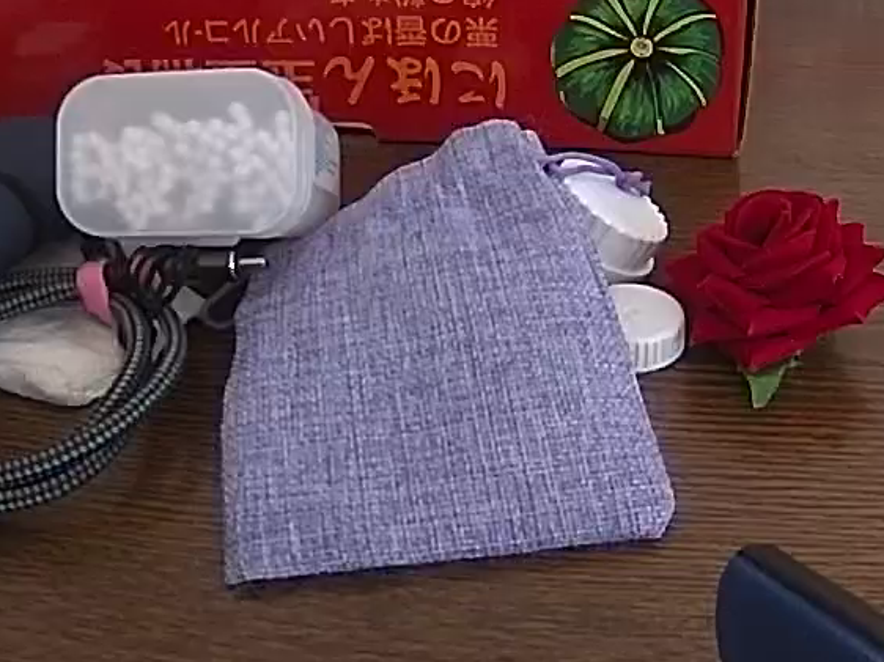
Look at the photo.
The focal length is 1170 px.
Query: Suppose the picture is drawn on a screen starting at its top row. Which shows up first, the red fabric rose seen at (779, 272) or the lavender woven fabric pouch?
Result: The red fabric rose
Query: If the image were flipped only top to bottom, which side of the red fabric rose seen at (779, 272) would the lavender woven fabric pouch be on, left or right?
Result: Left
